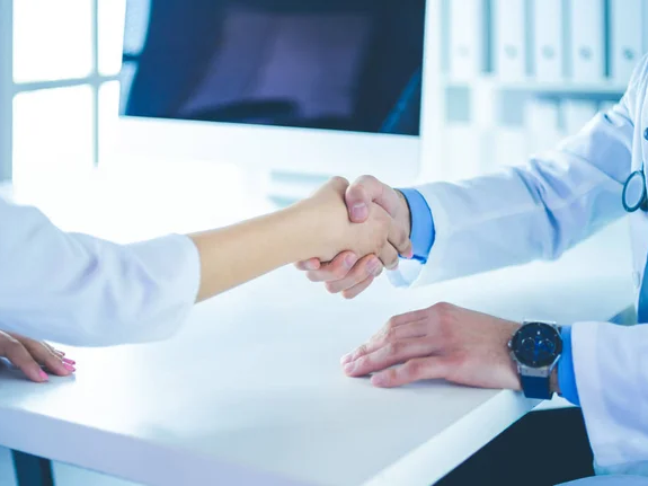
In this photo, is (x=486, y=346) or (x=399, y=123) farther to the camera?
(x=399, y=123)

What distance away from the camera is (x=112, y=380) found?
921 millimetres

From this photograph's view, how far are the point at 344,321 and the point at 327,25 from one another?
25.7 inches

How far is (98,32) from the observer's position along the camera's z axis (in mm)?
2531

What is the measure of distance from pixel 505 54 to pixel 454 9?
150mm

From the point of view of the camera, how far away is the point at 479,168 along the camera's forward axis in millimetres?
1893

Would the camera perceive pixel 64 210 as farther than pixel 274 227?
Yes

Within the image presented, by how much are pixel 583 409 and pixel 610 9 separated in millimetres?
1097

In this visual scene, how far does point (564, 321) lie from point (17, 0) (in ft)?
5.43

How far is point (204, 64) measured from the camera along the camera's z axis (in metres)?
1.71

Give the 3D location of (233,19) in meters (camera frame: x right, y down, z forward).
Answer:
(-0.16, -0.39, 1.68)

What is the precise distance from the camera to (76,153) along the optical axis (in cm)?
262

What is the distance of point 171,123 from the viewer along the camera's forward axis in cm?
176

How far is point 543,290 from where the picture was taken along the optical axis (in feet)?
4.36

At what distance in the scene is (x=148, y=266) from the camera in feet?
2.74

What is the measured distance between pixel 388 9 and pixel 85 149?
1.33m

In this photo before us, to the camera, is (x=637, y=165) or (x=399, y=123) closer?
(x=637, y=165)

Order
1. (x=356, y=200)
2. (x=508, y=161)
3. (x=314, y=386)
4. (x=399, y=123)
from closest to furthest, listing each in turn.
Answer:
(x=314, y=386) → (x=356, y=200) → (x=399, y=123) → (x=508, y=161)

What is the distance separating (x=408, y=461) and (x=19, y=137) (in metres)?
1.90

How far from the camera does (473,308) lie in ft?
4.01

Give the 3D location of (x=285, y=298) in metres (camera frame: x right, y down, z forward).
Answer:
(-0.05, 0.07, 1.26)

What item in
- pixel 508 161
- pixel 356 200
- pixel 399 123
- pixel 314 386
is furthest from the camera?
pixel 508 161

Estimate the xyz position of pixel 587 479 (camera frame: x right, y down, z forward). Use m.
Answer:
(0.28, 0.25, 1.00)
